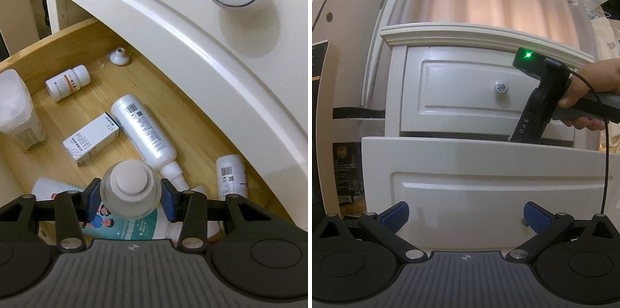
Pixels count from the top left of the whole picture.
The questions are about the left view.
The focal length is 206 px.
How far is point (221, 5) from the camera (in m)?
0.068
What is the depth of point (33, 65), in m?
0.229
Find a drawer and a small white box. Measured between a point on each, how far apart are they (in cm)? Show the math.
Drawer: pixel (75, 39), depth ≈ 24.3 cm
Small white box: pixel (90, 139), depth ≈ 22.6 cm
Difference across the image ≈ 13.4 cm
Depth difference = 24.3 − 22.6 = 1.7 cm
Straight-line distance = √(difference across the image² + depth difference²) = √(13.4² + 1.7²) = 13.5 cm
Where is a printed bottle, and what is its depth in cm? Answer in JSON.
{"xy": [131, 225], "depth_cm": 17.4}
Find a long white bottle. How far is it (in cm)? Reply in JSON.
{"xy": [143, 130], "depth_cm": 22.8}
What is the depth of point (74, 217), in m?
0.072
